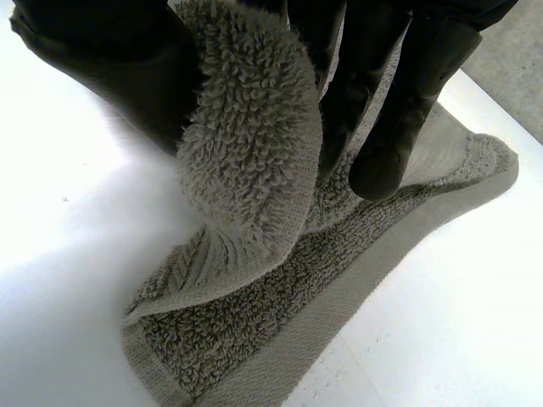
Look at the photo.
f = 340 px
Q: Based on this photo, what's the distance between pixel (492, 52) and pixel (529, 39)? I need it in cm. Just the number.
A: 4.7
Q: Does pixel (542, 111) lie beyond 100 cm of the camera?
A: no
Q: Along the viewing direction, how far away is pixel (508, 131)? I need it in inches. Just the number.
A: 18.9
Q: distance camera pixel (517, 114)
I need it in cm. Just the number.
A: 51.7
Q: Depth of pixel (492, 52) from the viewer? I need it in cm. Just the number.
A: 52.4
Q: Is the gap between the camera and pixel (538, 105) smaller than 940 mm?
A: yes
